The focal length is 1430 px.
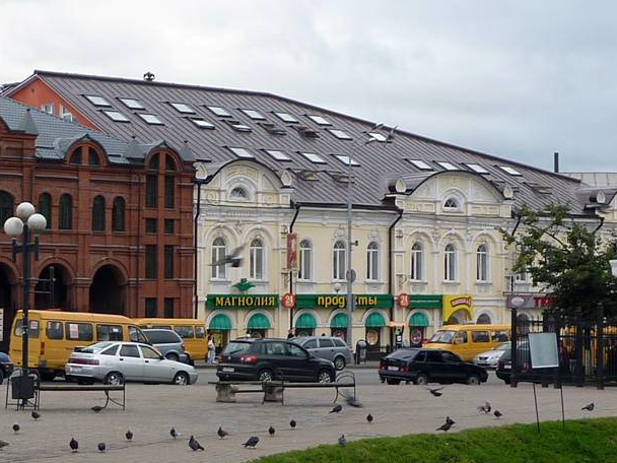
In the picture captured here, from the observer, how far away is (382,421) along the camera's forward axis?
27.4 m

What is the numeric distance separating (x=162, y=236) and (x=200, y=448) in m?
43.3

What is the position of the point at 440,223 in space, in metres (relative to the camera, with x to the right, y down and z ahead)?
(6.81, -0.39, 73.83)

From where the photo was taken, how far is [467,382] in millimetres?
45185

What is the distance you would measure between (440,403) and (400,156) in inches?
1837

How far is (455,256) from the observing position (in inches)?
2969

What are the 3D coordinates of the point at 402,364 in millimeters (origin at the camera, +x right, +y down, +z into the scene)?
(2963, 4181, 45274)

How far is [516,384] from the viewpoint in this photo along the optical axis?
39.9 meters

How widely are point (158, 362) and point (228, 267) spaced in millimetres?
24657

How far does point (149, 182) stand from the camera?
63.6 m

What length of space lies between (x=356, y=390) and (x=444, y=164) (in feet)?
139

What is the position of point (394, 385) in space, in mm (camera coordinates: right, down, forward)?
(2587, 4639, 43266)

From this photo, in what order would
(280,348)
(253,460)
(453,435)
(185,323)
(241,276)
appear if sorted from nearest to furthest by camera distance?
(253,460), (453,435), (280,348), (185,323), (241,276)

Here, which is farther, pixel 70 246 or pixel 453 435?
pixel 70 246

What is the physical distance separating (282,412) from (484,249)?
1881 inches

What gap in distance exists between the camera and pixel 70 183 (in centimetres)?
6154

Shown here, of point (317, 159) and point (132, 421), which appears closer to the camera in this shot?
point (132, 421)

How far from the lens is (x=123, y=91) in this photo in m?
73.5

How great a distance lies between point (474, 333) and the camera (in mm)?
56091

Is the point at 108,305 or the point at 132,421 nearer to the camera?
the point at 132,421

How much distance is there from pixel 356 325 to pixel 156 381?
97.2 feet

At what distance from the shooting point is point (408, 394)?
120 feet

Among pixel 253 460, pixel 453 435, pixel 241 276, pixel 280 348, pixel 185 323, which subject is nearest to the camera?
pixel 253 460
